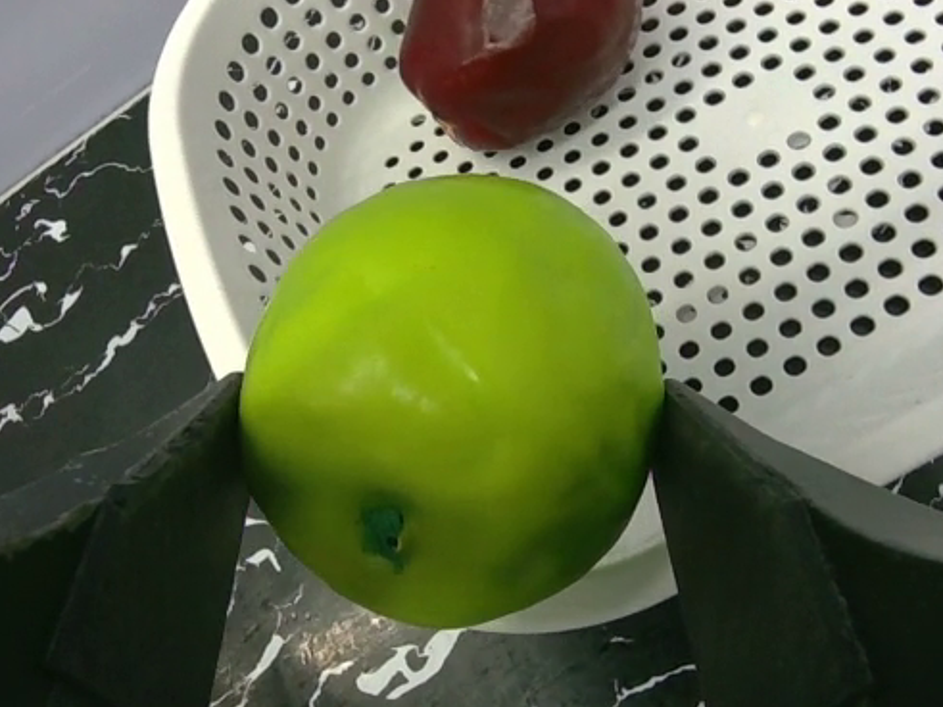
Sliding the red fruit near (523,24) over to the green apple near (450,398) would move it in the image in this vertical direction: down.
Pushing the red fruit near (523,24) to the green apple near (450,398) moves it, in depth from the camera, closer
